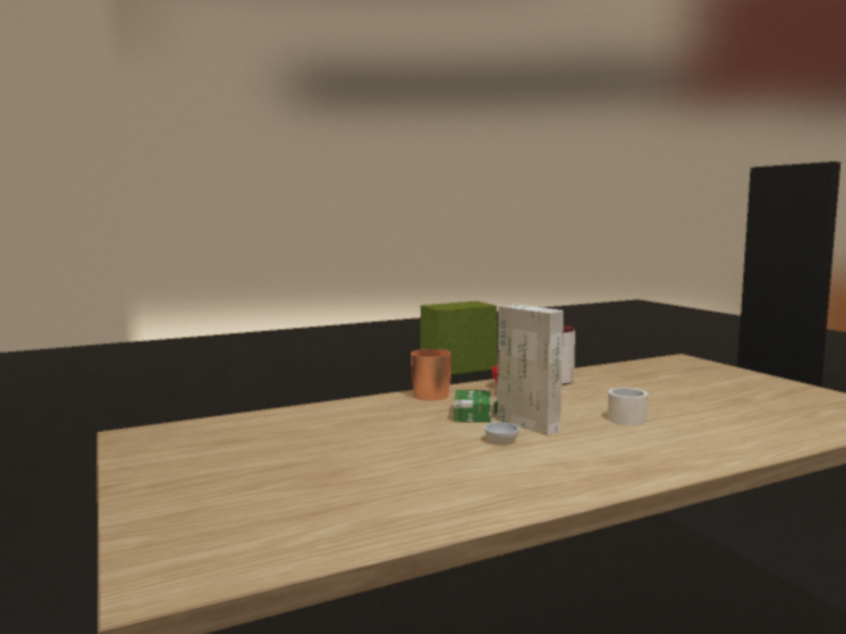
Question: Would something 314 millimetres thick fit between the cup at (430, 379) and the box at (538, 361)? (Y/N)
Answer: N

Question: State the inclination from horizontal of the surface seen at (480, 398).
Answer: 1 deg

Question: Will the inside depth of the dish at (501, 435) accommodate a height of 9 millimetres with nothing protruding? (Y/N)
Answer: Y

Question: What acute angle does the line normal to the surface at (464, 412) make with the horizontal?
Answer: 0 deg

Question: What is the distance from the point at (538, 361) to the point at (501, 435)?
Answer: 129 millimetres

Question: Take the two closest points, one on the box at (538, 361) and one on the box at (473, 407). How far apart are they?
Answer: 10 millimetres

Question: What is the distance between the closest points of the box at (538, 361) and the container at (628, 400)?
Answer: 100 millimetres

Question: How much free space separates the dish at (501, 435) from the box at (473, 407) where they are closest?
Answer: 61 millimetres

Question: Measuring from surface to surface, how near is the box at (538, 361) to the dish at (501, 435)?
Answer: 43 millimetres

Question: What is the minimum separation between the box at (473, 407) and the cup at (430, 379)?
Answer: 48 millimetres

